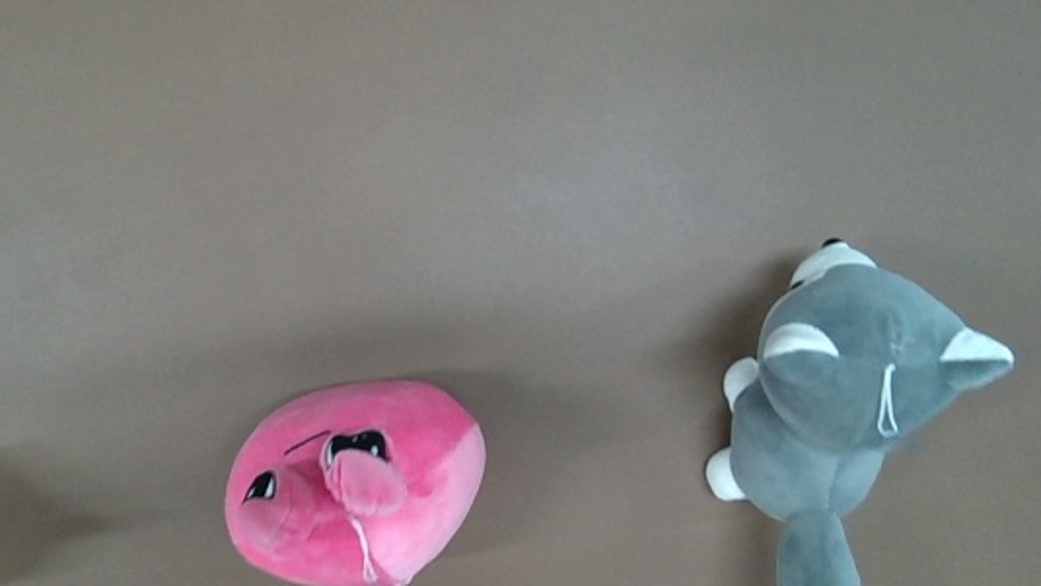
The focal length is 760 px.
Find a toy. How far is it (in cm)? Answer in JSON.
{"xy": [351, 487], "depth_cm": 42.8}
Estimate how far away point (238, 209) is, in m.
0.60
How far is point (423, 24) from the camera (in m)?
0.57
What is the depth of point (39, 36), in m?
0.59
